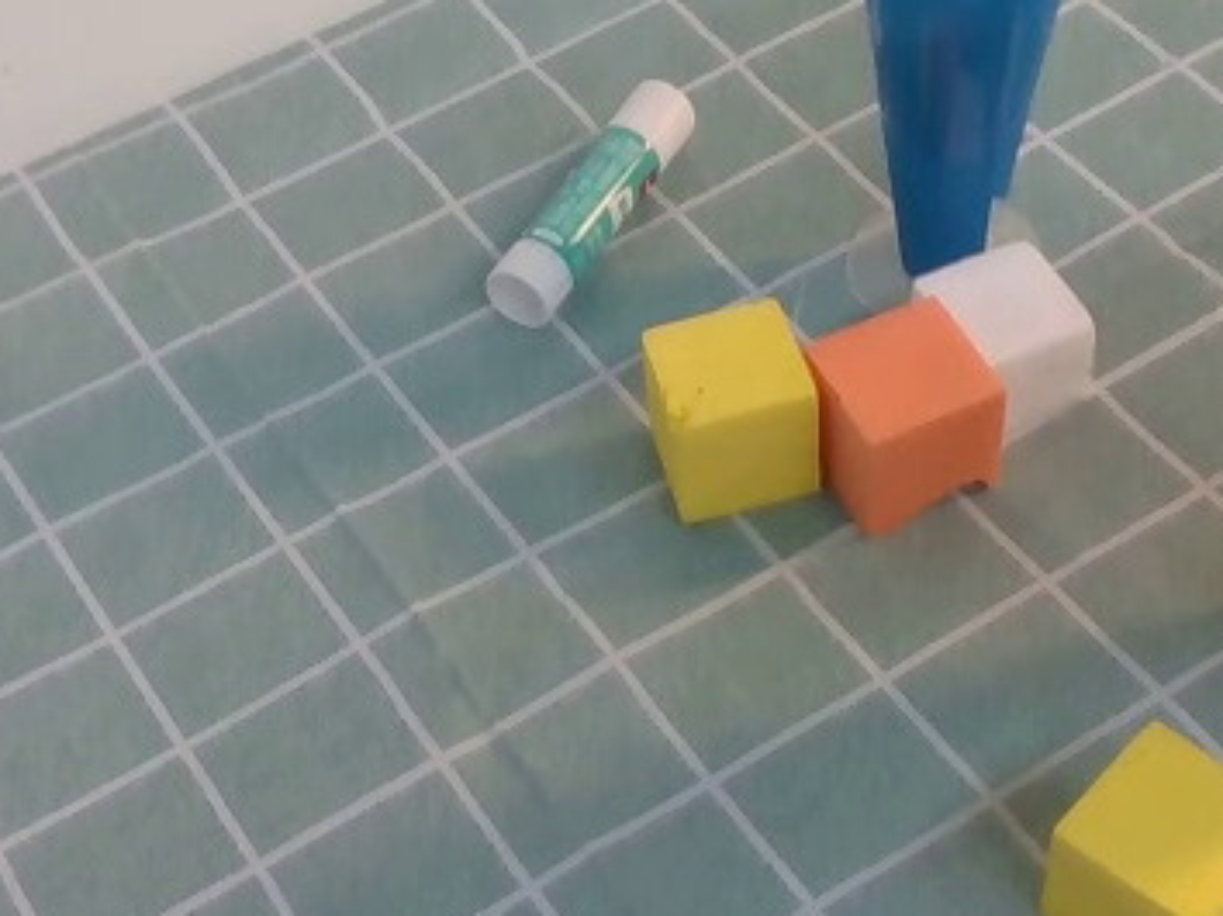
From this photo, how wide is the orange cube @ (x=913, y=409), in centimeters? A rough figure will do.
4
